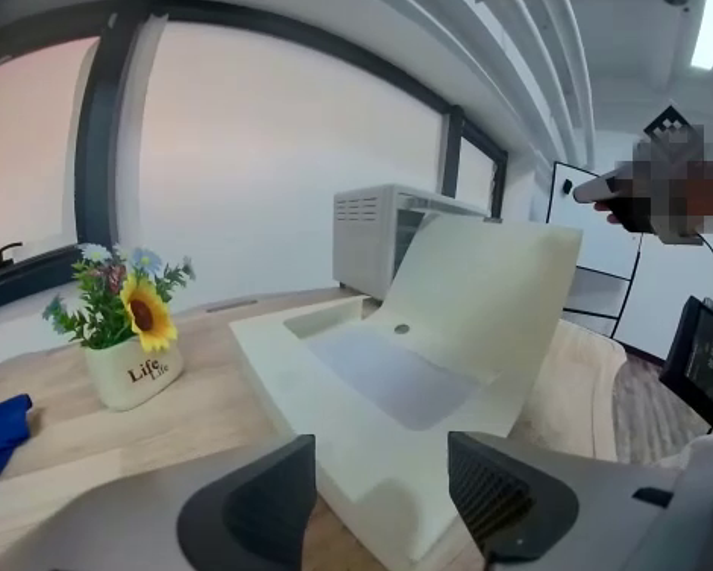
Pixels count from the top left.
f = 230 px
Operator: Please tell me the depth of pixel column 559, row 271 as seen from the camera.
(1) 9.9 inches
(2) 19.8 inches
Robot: 1
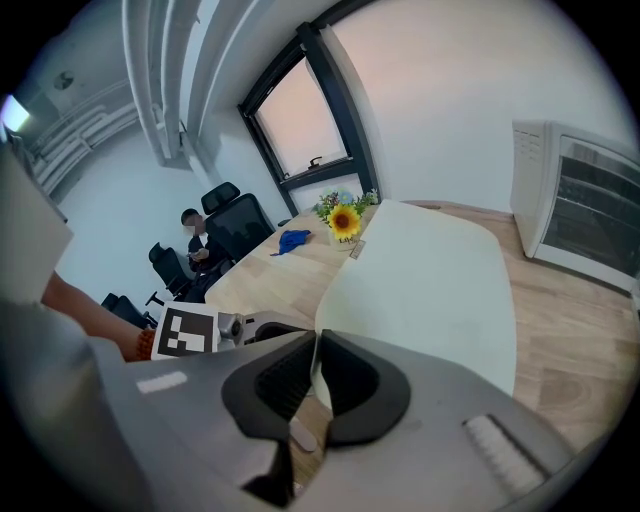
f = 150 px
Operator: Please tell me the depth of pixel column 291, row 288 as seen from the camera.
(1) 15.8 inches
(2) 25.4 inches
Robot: 1
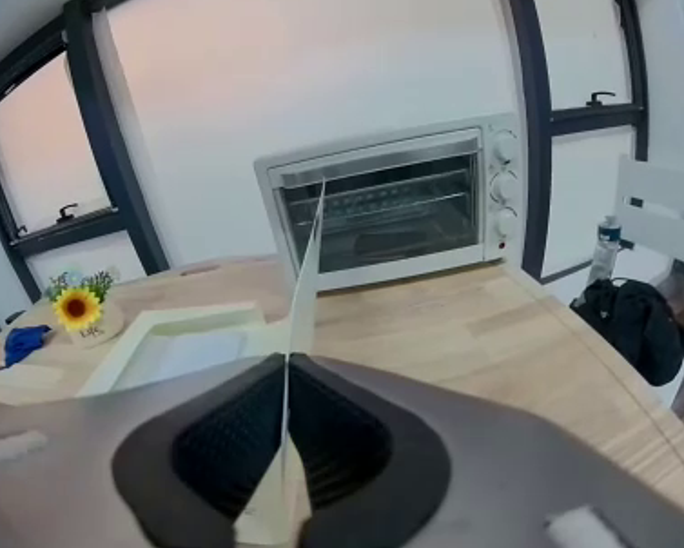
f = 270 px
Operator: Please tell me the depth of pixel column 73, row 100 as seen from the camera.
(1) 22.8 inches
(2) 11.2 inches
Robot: 1
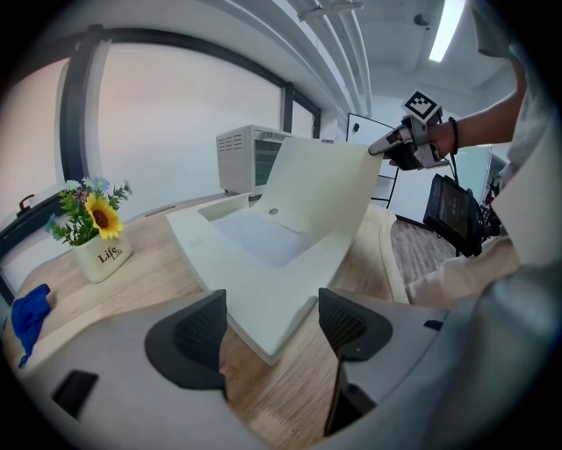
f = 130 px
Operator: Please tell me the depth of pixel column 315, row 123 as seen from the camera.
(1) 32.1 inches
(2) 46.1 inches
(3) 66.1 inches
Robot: 3
